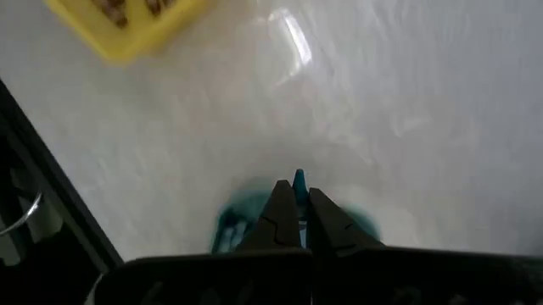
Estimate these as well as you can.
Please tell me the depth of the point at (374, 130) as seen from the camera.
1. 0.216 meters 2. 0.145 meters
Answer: 1. 0.216 meters
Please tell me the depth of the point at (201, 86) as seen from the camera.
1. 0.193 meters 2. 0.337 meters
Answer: 1. 0.193 meters
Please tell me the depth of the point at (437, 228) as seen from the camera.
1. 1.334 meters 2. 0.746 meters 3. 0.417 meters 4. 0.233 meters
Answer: 4. 0.233 meters
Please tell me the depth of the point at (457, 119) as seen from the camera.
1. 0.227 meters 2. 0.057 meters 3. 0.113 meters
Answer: 1. 0.227 meters
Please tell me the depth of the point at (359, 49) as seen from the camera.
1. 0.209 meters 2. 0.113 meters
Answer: 1. 0.209 meters
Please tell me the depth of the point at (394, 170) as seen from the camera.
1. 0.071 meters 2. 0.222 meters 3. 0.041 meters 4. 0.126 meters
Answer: 2. 0.222 meters
